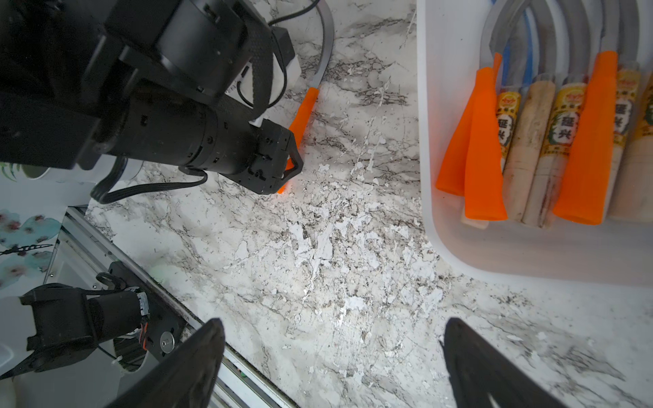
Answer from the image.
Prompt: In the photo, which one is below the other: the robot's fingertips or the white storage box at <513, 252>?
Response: The robot's fingertips appear below the white storage box at <513, 252> in the photo.

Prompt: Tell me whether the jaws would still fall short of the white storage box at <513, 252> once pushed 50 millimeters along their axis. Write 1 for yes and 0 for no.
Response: 1

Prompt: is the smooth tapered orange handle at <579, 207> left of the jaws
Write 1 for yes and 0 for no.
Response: 0

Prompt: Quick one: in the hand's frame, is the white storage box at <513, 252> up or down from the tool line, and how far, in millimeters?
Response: Go 55 millimeters down.

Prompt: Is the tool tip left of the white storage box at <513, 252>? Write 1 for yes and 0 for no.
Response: 1

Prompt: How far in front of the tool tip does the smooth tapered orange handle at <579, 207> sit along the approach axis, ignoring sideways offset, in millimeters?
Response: 102 millimeters from the fingertips.

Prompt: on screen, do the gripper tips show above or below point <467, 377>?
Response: The gripper tips appear above point <467, 377> in the photo.

